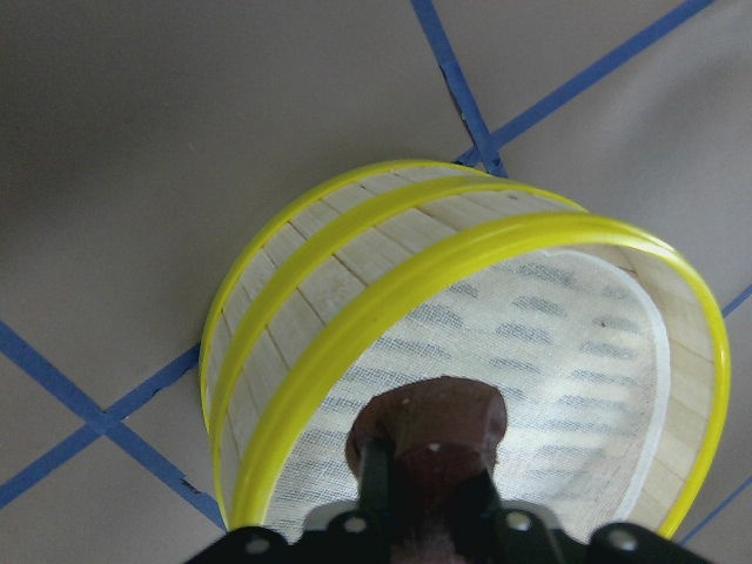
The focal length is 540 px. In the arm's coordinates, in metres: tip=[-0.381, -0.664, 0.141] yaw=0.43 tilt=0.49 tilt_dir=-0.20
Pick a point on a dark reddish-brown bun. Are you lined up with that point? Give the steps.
Dark reddish-brown bun: pixel (432, 425)
Where the gripper would land: (354, 384)
Offset right in the image ≈ 0.000 m
Offset up in the image ≈ 0.023 m (measured parallel to the ground, though from here the point appears below the landing spot)
Image right, in the arm's axes = (cos(yaw), sin(yaw)) = (cos(0.43), sin(0.43)) = (0.909, 0.417)
Image up, in the arm's axes = (-sin(yaw), cos(yaw)) = (-0.417, 0.909)
Move = offset right × image right + offset up × image up = 0.000 × (0.909, 0.417) + 0.023 × (-0.417, 0.909) = (-0.010, 0.021) m
New position = tip + move = (-0.381, -0.664) + (-0.010, 0.021) = (-0.391, -0.643) m
Length of the move = √((-0.010)² + 0.021²) = 0.023 m
Lined up (within 0.02 m)? 0.023 ≥ 0.02, so no
